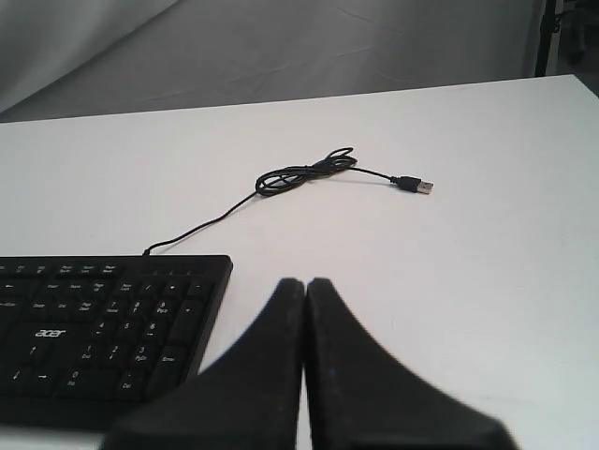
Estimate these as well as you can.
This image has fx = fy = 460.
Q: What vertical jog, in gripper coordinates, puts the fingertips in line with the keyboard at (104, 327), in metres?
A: Move 0.120 metres down.
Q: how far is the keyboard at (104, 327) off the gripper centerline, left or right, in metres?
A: About 0.136 metres left.
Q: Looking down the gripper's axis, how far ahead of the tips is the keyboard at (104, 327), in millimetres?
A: 177 millimetres ahead.
